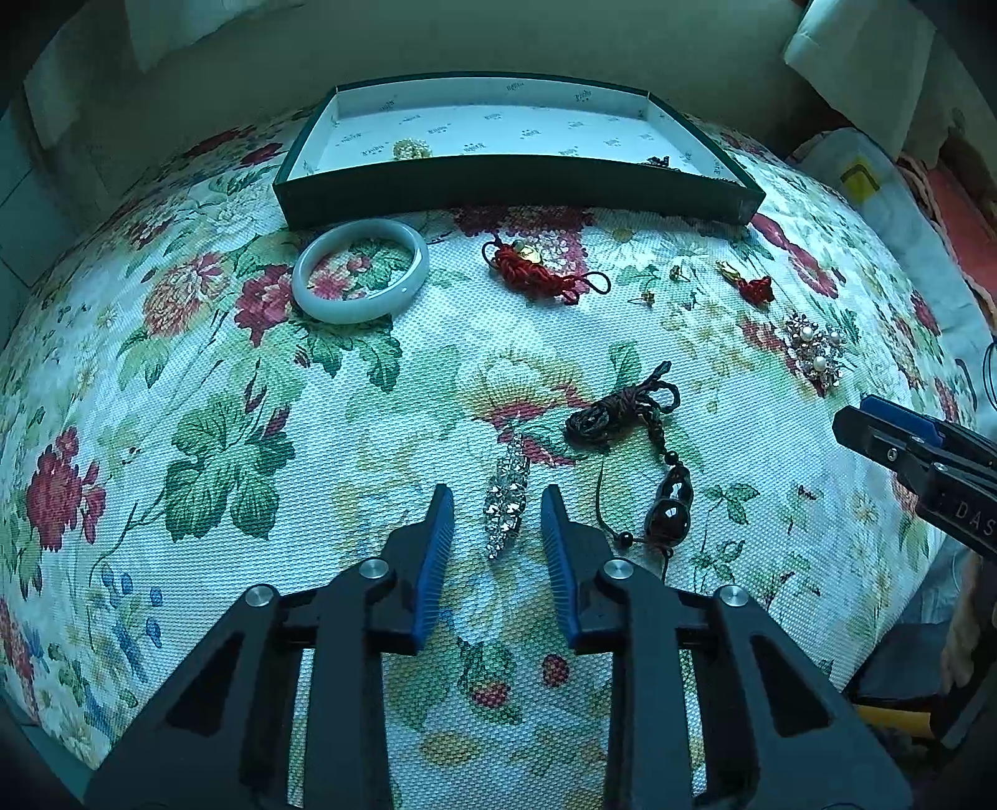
How much is the width of the silver rhinestone hair clip at <506, 488>?
Answer: 1.4 cm
In the actual world, the floral cloth at <195, 440> is how far from the silver rhinestone hair clip at <506, 488>?
Options: 6.4 cm | 13.7 cm | 63.3 cm | 29.5 cm
Answer: 13.7 cm
